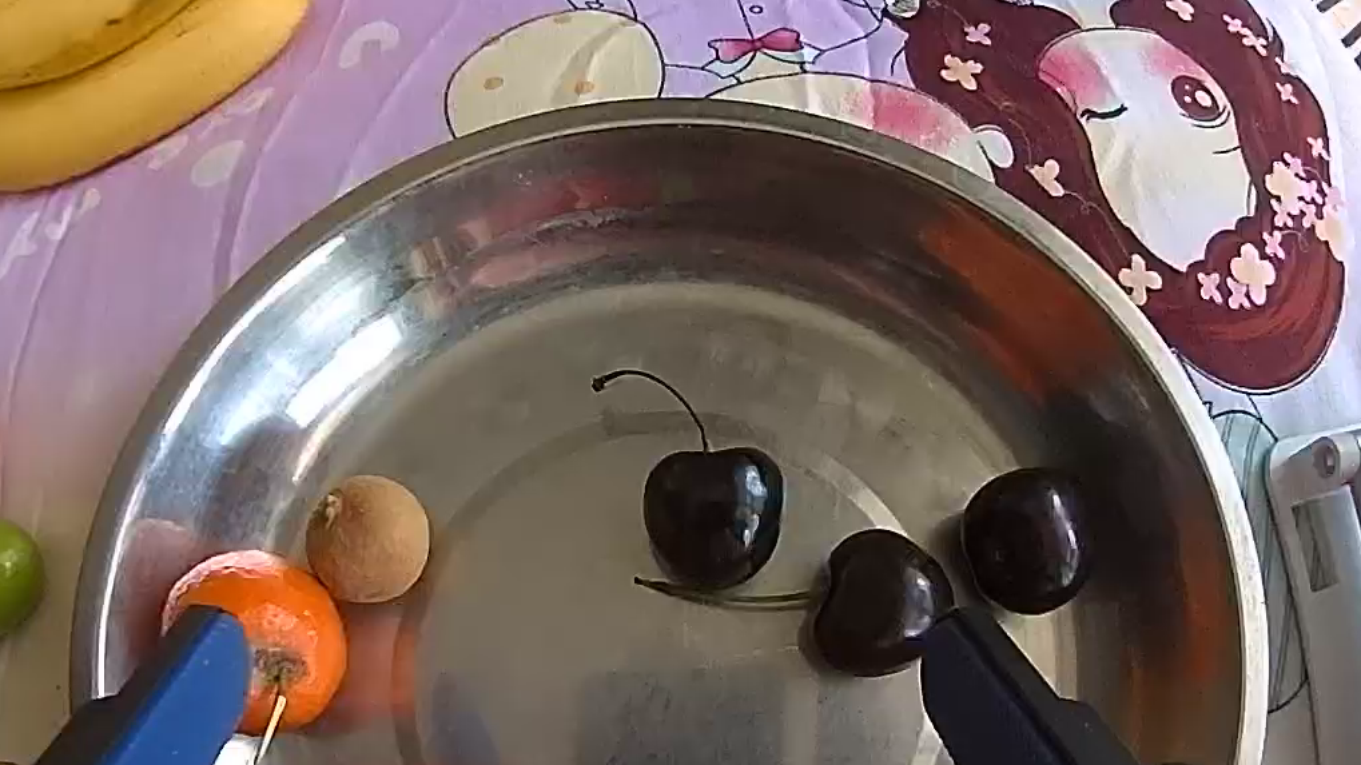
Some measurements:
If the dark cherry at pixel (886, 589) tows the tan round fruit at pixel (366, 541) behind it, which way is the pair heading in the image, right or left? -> right
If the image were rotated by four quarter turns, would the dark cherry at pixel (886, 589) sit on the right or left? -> right
